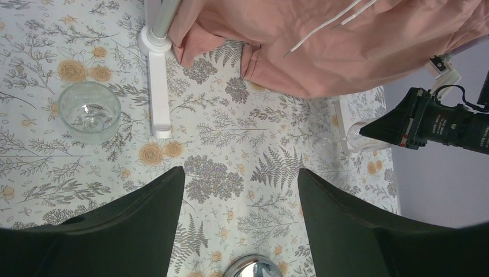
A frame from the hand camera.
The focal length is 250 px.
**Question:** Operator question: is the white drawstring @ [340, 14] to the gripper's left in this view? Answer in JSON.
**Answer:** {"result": false}

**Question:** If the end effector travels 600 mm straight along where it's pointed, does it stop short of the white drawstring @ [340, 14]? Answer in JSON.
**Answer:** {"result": false}

